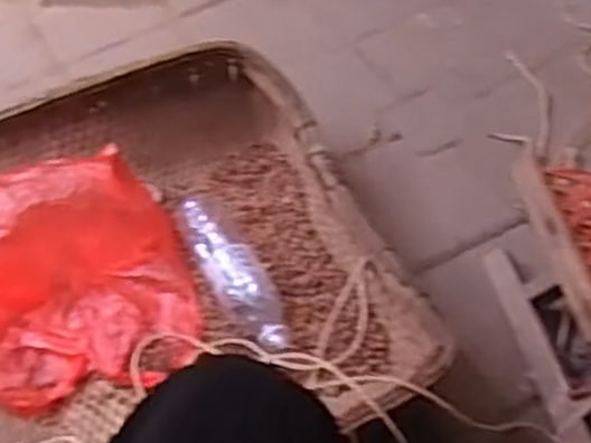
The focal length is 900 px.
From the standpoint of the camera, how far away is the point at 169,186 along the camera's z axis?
1.20 meters

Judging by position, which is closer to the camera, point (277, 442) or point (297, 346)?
point (277, 442)

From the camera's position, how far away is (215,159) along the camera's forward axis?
1.22m

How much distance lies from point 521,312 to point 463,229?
0.17 metres

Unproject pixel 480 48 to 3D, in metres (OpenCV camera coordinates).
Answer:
(0.279, -0.262, 1.358)

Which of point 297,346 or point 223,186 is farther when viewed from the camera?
point 223,186

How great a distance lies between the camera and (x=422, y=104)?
1.30m

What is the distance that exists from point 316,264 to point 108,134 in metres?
0.33

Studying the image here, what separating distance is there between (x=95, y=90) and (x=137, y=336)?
1.102 feet

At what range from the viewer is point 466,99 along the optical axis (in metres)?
1.30

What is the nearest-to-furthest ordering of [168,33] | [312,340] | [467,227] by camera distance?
[312,340] → [467,227] → [168,33]

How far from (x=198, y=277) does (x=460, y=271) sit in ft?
1.04

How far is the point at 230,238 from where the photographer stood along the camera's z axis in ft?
3.51

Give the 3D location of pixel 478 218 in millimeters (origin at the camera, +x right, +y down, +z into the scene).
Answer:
(236, -4, 1178)

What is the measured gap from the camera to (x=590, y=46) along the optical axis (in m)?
1.41

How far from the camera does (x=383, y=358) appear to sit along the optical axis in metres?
1.00

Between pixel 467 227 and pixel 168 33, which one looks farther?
pixel 168 33

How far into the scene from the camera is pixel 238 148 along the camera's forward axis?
1217mm

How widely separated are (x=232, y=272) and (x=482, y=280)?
11.73 inches

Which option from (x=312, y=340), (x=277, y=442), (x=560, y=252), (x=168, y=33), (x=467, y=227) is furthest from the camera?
(x=168, y=33)

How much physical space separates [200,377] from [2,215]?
25.17 inches

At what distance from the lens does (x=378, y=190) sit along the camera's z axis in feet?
4.01

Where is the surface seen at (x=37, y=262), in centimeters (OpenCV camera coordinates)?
(-30.2, 4.8, 104.2)
